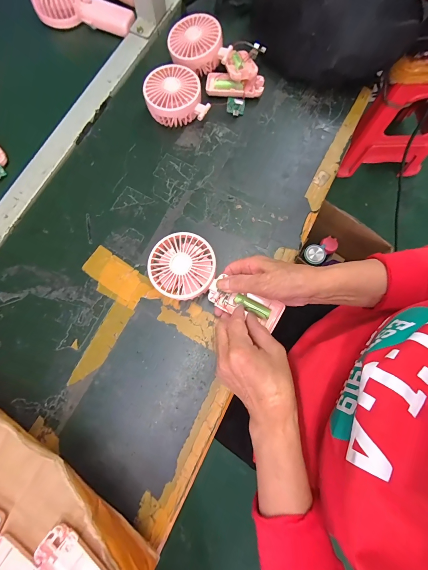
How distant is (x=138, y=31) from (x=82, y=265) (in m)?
0.43

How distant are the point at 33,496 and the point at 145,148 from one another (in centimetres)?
50.0

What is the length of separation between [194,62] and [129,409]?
0.53m

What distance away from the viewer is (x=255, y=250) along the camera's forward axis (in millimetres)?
383

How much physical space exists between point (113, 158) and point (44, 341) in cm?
30.0

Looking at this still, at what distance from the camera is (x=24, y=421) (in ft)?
1.07

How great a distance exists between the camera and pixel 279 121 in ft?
1.42

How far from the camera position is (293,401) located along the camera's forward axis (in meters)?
0.26

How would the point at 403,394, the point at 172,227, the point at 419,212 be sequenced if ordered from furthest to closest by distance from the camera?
1. the point at 419,212
2. the point at 172,227
3. the point at 403,394

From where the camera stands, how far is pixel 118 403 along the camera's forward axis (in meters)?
0.34

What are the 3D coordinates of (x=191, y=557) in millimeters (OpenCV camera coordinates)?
(-73, 885, 843)

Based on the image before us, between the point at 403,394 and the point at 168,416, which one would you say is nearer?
the point at 403,394

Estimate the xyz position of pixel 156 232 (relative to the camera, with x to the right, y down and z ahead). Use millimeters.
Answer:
(-86, -80, 390)

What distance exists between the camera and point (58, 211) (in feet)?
1.31

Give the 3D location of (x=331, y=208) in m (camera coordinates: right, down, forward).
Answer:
(0.369, -0.241, 0.813)

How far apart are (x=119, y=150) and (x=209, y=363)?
1.204 ft

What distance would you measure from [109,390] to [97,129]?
411 millimetres

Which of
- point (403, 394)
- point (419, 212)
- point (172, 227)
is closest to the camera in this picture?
point (403, 394)

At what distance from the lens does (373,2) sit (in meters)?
0.35

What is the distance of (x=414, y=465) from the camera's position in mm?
171

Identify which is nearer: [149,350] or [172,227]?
[149,350]

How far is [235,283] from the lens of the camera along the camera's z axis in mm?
315

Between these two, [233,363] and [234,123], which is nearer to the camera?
[233,363]
